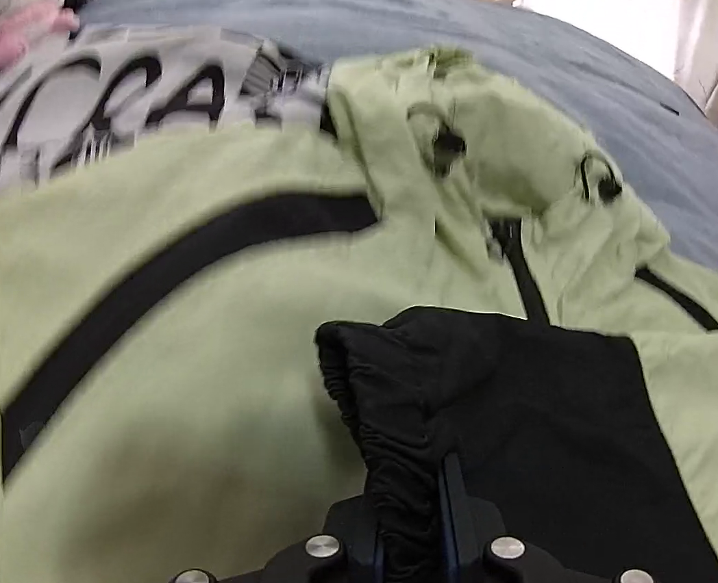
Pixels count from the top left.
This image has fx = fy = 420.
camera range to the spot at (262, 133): 0.20 m
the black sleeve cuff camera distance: 0.10 m
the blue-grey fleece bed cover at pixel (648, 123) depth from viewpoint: 0.45 m
